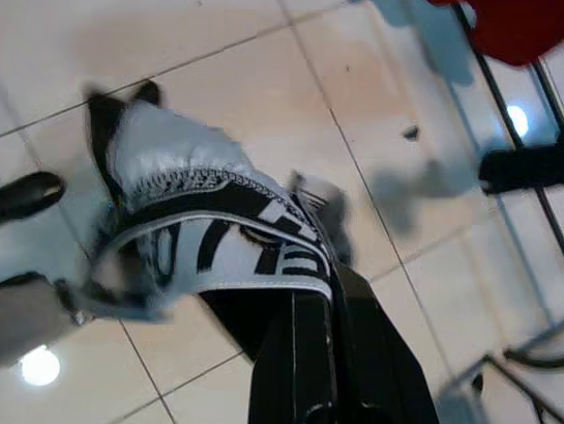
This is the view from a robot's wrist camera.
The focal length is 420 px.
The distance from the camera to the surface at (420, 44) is eighty-eight centimetres.
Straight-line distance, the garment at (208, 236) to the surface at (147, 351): seventy-one centimetres.
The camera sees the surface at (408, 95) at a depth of eighty-seven centimetres.
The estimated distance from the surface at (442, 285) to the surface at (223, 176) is eighty-two centimetres.
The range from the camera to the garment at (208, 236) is ten centimetres.
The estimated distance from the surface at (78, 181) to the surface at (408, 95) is sixty-six centimetres.
